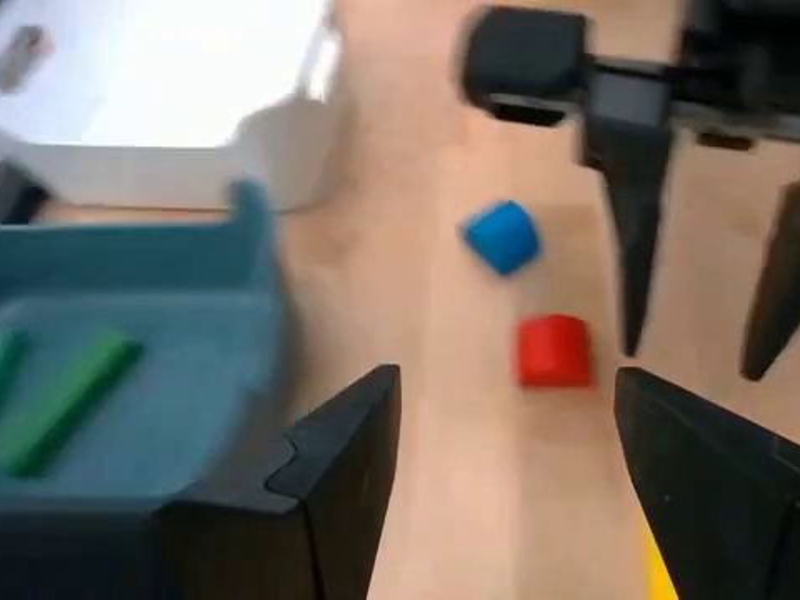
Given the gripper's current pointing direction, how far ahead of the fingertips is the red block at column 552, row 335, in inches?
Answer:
Approx. 5.5 inches
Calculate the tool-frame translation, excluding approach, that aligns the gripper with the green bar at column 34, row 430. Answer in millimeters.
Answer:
Left 207 millimeters, down 83 millimeters
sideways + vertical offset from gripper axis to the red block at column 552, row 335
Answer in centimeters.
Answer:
Right 3.3 centimeters, down 4.5 centimeters
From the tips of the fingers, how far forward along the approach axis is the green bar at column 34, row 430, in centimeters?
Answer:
Approx. 11.5 centimeters
